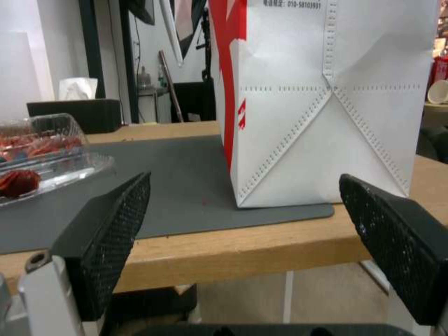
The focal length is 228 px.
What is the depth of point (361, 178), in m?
0.247
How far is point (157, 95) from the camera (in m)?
1.965
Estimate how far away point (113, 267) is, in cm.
8.4
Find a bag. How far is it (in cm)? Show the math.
Location: (317, 104)
Opposite edges: (235, 104), (423, 104)
Span in the image = 423 - 235 = 188 px
Actual span ≈ 19.7 cm
Depth = focal length * actual span / span in the image = 228 * 19.7 / 188 = 23.9 cm
